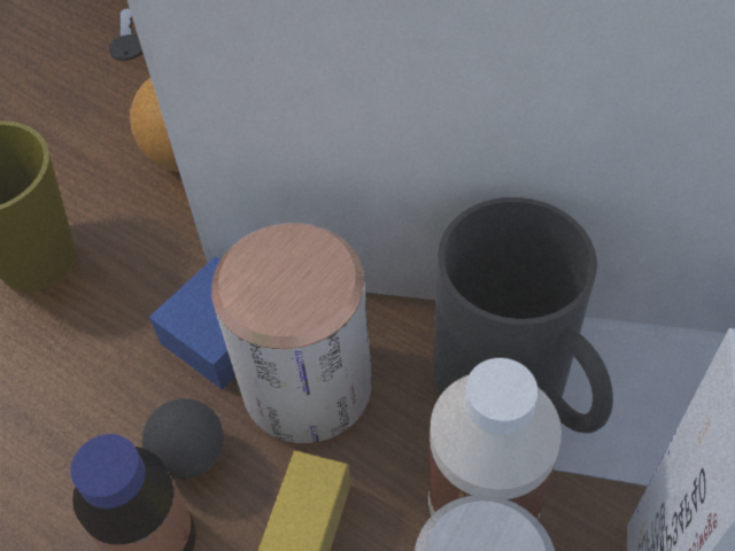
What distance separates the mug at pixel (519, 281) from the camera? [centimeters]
52.4 cm
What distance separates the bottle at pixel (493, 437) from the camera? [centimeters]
40.0 cm
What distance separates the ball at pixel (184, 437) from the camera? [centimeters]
47.9 cm
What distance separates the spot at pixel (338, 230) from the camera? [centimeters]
52.7 cm
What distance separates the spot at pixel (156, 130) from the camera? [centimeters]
59.2 cm
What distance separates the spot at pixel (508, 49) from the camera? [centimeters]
40.3 cm
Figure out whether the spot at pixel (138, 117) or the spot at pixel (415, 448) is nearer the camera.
the spot at pixel (415, 448)
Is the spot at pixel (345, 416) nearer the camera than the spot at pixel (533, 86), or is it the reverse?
the spot at pixel (533, 86)
